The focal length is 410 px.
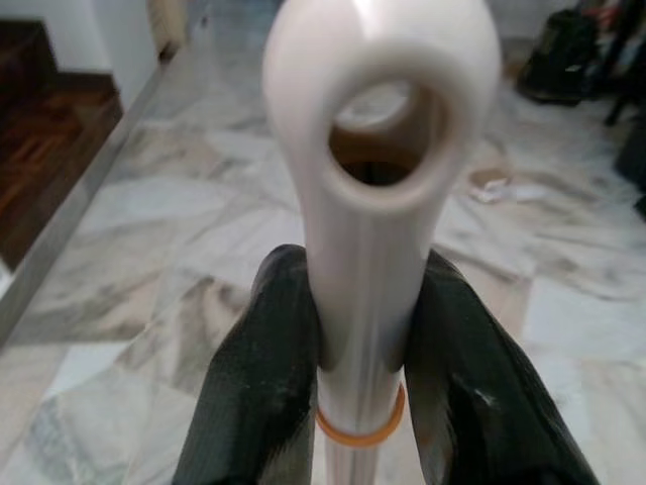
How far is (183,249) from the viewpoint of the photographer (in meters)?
1.168

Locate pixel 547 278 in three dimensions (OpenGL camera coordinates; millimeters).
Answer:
(618, -101, -1160)

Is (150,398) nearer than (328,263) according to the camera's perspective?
No

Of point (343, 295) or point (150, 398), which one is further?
point (150, 398)

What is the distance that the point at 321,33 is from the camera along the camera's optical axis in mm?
64

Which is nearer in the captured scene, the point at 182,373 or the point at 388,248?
the point at 388,248

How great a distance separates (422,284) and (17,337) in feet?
3.724

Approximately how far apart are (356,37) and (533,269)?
1271 mm

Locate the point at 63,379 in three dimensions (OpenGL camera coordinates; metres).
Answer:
(-0.564, -0.290, -0.865)

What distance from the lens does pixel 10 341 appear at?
3.022 feet

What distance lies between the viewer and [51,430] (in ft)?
2.608

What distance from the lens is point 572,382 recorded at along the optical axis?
0.914 meters

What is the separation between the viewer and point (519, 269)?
118.1cm

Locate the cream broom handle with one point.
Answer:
(372, 203)

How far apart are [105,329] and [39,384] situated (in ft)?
0.522

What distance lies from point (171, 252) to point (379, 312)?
117.5 cm

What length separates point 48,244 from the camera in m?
1.073

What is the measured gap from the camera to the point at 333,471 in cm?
12.0
